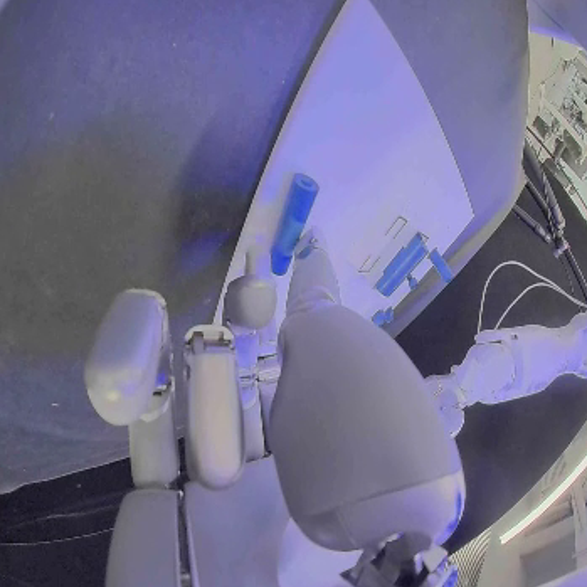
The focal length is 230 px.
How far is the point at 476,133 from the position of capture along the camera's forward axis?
164 mm

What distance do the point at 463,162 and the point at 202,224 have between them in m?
0.253

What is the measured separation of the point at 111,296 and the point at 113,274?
1.4cm

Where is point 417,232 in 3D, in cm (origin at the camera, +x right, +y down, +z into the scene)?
(12.0, -4.9, 19.8)

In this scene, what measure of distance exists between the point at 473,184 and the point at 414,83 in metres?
0.216

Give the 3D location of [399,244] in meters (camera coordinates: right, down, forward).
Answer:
(0.101, -0.039, 0.202)

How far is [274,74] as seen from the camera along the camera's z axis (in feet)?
0.255

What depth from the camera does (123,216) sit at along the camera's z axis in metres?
0.083

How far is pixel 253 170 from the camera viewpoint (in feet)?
0.348

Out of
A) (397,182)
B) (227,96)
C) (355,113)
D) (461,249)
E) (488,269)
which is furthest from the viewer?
(488,269)

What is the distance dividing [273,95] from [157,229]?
0.072 m

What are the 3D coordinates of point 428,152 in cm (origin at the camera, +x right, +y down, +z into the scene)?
(10.6, -9.3, 15.0)

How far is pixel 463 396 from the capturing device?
1.105 feet

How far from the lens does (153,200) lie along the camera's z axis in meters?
0.088

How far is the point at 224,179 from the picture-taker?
0.331ft

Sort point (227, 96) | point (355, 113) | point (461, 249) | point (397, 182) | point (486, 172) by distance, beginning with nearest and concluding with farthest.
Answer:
point (227, 96) < point (355, 113) < point (397, 182) < point (486, 172) < point (461, 249)

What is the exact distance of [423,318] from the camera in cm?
80.8

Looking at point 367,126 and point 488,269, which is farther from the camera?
point 488,269

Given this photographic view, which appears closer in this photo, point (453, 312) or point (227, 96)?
point (227, 96)

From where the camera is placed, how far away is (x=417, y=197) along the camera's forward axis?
18.7cm

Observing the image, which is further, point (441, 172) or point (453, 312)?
point (453, 312)

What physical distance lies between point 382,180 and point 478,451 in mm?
1169

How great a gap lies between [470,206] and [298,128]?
12.96 inches
